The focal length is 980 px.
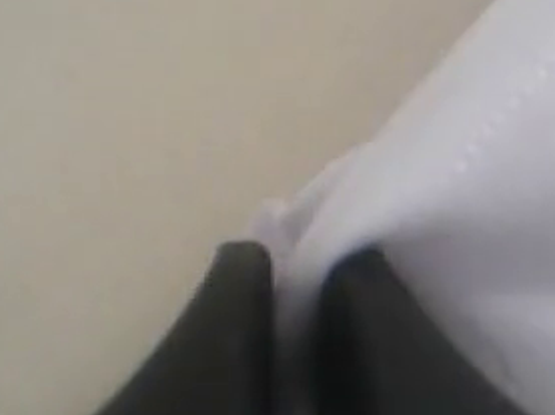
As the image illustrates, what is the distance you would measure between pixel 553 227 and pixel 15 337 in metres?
0.112

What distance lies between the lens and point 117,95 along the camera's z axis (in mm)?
218

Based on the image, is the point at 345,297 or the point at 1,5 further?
the point at 1,5

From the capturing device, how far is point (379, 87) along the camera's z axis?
20.8 centimetres

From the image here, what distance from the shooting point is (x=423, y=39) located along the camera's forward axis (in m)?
0.209

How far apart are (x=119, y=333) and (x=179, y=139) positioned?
0.140 ft

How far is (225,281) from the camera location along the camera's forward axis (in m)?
0.118

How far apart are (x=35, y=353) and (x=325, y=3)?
0.097 metres

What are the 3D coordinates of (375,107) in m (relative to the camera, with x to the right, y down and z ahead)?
(0.021, -0.021, 0.207)

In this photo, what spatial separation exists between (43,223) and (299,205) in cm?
5.6

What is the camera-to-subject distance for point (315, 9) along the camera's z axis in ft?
0.704

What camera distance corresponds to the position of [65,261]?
0.211m

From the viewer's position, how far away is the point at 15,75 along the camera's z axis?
0.223 metres

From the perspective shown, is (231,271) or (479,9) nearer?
(231,271)

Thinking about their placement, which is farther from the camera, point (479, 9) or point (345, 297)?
point (479, 9)

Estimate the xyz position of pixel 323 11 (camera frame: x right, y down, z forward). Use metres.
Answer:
(0.010, -0.043, 0.214)

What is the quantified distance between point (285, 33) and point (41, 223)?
0.067 metres

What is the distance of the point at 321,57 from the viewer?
0.693 feet

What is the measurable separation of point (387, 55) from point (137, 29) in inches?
2.25

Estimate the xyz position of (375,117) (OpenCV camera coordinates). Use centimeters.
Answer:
(2.1, -1.9, 20.6)

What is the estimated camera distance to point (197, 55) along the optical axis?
217 millimetres
